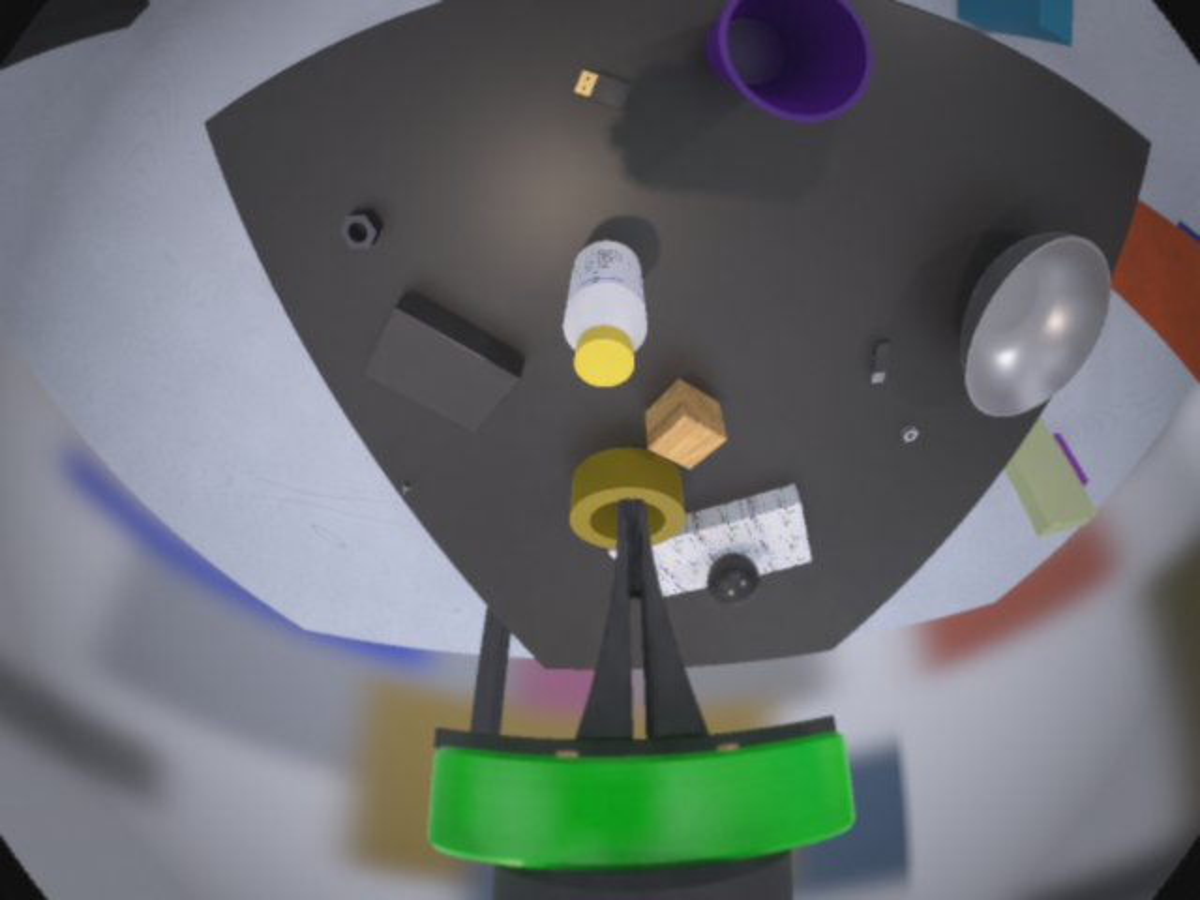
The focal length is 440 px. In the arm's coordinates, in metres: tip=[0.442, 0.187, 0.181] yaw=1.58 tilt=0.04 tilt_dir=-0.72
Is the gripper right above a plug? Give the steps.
Plug: at (604, 89)
Spot straight below the gripper: (625, 328)
Offset right in the picture ≈ -0.013 m
Offset up in the picture ≈ 0.116 m
Picture right, in the arm's axes = (cos(yaw), sin(yaw)) = (cos(1.58), sin(1.58)) = (-0.009, 1.000)
Picture up, in the arm's axes = (-sin(yaw), cos(yaw)) = (-1.000, -0.009)
Move = offset right * picture right + offset up * picture up = -0.013 * (-0.009, 1.000) + 0.116 * (-1.000, -0.009) = (-0.116, -0.014) m
New position = tip + move = (0.442, 0.187) + (-0.116, -0.014) = (0.326, 0.173) m
Length of the move = sqrt((-0.116)^2 + (-0.014)^2) = 0.117 m
Lined up (within 0.02 m)? 0.117 >= 0.02, so no
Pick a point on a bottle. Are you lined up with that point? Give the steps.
Bottle: at (606, 314)
Spot straight below the gripper: (625, 328)
Offset right in the picture ≈ -0.010 m
Offset up in the picture ≈ 0.006 m
Picture right, in the arm's axes = (cos(yaw), sin(yaw)) = (cos(1.58), sin(1.58)) = (-0.009, 1.000)
Picture up, in the arm's axes = (-sin(yaw), cos(yaw)) = (-1.000, -0.009)
Move = offset right * picture right + offset up * picture up = -0.010 * (-0.009, 1.000) + 0.006 * (-1.000, -0.009) = (-0.006, -0.010) m
New position = tip + move = (0.442, 0.187) + (-0.006, -0.010) = (0.436, 0.177) m
Length of the move = sqrt((-0.006)^2 + (-0.010)^2) = 0.012 m
Lined up (within 0.02 m)? 0.012 < 0.02, so yes
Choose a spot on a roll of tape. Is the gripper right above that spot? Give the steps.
Roll of tape: at (625, 480)
Spot straight below the gripper: (625, 328)
Offset right in the picture ≈ 0.009 m
Offset up in the picture ≈ -0.193 m
Picture right, in the arm's axes = (cos(yaw), sin(yaw)) = (cos(1.58), sin(1.58)) = (-0.009, 1.000)
Picture up, in the arm's axes = (-sin(yaw), cos(yaw)) = (-1.000, -0.009)
Move = offset right * picture right + offset up * picture up = 0.009 * (-0.009, 1.000) + (-0.193) * (-1.000, -0.009) = (0.193, 0.011) m
New position = tip + move = (0.442, 0.187) + (0.193, 0.011) = (0.635, 0.198) m
Length of the move = sqrt(0.193^2 + 0.011^2) = 0.193 m
Lined up (within 0.02 m)? 0.193 >= 0.02, so no
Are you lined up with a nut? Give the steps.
Nut: at (357, 235)
Spot straight below the gripper: (625, 328)
Offset right in the picture ≈ -0.188 m
Offset up in the picture ≈ 0.034 m
Picture right, in the arm's axes = (cos(yaw), sin(yaw)) = (cos(1.58), sin(1.58)) = (-0.009, 1.000)
Picture up, in the arm's axes = (-sin(yaw), cos(yaw)) = (-1.000, -0.009)
Move = offset right * picture right + offset up * picture up = -0.188 * (-0.009, 1.000) + 0.034 * (-1.000, -0.009) = (-0.032, -0.188) m
New position = tip + move = (0.442, 0.187) + (-0.032, -0.188) = (0.410, -0.001) m
Length of the move = sqrt((-0.032)^2 + (-0.188)^2) = 0.191 m
Lined up (within 0.02 m)? 0.191 >= 0.02, so no
